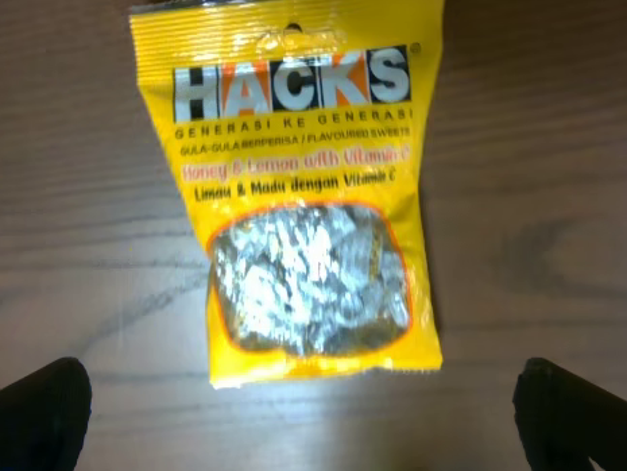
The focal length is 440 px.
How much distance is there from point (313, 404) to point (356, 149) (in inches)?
5.61

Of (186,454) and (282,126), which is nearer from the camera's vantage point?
(282,126)

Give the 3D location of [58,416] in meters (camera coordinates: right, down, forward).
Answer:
(-0.049, 0.035, 0.082)

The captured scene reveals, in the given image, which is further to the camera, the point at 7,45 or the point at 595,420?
the point at 7,45

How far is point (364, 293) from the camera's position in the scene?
181mm

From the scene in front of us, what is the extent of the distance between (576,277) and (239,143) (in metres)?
0.170

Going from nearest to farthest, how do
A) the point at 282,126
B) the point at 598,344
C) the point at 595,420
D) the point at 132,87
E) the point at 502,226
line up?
the point at 595,420
the point at 282,126
the point at 132,87
the point at 502,226
the point at 598,344

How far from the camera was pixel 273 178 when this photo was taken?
0.158 metres

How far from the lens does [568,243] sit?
0.673 ft

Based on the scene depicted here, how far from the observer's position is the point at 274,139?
0.516 ft

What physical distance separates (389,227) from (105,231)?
0.418ft

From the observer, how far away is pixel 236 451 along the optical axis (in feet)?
0.794

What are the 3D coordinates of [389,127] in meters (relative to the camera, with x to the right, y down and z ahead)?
(0.027, -0.039, 0.160)

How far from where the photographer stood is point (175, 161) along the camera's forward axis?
0.161 metres

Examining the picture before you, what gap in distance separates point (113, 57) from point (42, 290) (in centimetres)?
11.6

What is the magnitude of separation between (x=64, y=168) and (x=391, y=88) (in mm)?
143

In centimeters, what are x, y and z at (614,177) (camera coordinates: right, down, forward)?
(13.3, -2.6, 19.5)

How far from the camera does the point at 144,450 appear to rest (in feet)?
0.786

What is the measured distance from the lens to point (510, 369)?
0.228 m

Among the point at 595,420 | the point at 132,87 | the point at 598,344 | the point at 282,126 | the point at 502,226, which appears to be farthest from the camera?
the point at 598,344

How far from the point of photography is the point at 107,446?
9.39 inches

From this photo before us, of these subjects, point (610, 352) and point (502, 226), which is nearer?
point (502, 226)

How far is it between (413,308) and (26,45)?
0.192 metres
